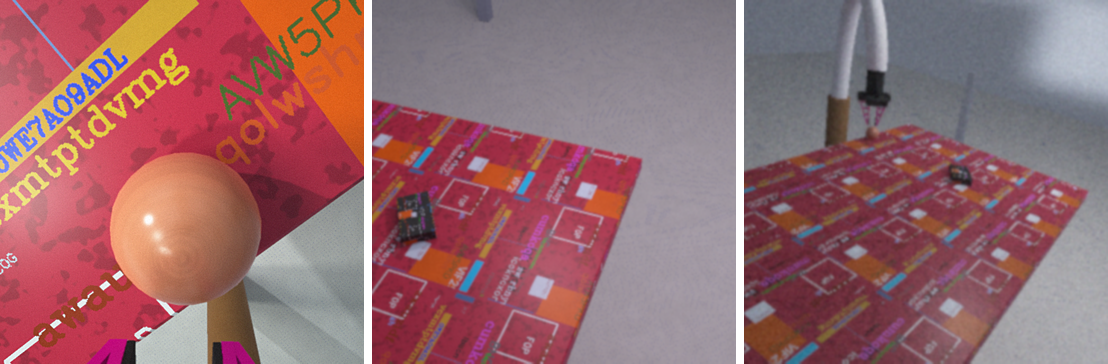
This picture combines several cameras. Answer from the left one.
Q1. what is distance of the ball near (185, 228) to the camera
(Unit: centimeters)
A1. It's about 8.6 centimeters away.

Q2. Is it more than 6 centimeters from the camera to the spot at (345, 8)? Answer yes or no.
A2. Yes

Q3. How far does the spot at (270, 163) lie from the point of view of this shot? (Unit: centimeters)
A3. It's about 12.3 centimeters away.

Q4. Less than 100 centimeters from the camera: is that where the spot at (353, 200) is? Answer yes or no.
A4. Yes

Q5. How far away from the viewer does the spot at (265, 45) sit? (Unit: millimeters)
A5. It's roughly 115 millimeters from the lens.

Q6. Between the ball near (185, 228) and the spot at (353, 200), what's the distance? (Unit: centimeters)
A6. Roughly 85.8 centimeters in a straight line.

